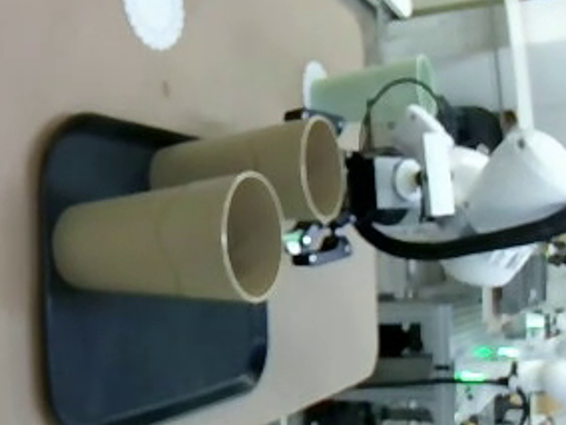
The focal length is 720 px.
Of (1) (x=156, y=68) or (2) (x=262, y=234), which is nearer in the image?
(2) (x=262, y=234)

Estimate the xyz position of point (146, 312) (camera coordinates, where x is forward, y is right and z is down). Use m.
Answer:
(0.621, -0.119, 0.087)

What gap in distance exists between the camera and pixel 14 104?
490 mm

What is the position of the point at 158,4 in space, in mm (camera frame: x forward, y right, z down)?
(654, -115, -195)

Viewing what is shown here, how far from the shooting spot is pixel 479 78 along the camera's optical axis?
425.3cm

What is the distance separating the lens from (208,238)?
1.475 feet

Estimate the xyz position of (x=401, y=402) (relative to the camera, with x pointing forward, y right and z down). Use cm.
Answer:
(260.3, 44.6, 69.8)

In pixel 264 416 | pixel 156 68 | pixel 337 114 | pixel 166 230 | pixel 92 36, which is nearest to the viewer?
pixel 166 230

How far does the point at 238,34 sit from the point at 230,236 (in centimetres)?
34.0

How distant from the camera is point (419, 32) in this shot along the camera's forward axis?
4.18m

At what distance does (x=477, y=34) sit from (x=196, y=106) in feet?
11.87

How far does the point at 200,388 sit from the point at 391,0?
2.953 feet

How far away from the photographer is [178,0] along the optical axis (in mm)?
681

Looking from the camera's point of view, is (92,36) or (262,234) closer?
(262,234)

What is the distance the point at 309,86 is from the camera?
0.96 m

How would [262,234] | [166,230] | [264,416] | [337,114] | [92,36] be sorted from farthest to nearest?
[337,114] → [264,416] → [92,36] → [262,234] → [166,230]

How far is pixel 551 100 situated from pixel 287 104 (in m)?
4.08

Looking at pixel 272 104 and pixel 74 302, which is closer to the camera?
pixel 74 302

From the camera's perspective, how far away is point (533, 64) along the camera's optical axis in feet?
13.13

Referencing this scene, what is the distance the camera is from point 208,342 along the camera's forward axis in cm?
71.0

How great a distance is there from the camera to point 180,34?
68.4cm

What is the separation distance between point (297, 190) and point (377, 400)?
222.8cm

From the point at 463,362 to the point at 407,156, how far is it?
2177mm
